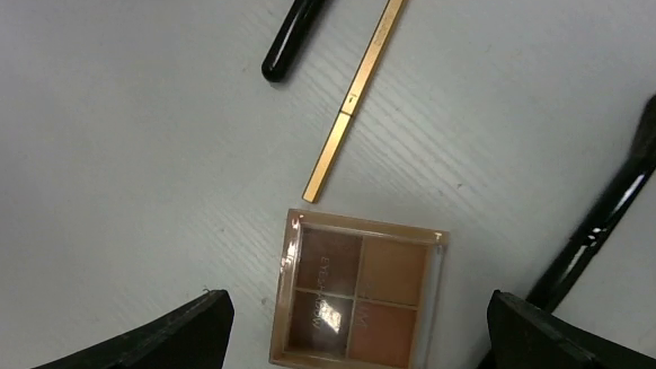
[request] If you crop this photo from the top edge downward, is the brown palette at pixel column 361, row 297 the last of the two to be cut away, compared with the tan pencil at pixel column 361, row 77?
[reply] yes
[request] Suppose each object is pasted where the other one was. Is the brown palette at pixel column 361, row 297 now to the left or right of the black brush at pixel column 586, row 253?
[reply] right
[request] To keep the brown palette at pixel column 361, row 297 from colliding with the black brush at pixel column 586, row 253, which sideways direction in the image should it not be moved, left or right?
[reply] right
